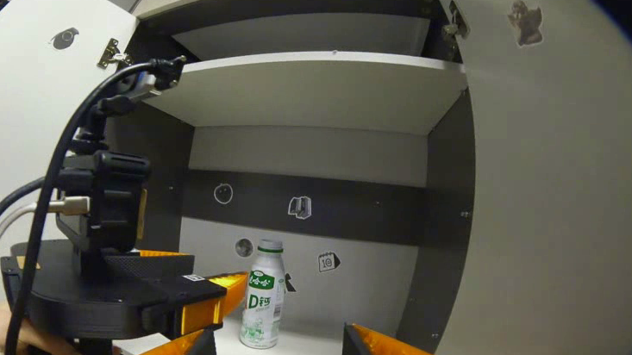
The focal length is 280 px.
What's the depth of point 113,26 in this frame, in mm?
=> Depth: 280 mm.
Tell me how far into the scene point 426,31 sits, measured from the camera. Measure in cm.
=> Roughly 39.0 cm.
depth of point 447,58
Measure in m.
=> Maybe 0.305 m.
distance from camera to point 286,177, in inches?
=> 19.6 in from the camera.
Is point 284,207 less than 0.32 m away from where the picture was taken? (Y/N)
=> N
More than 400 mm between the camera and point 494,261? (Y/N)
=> N
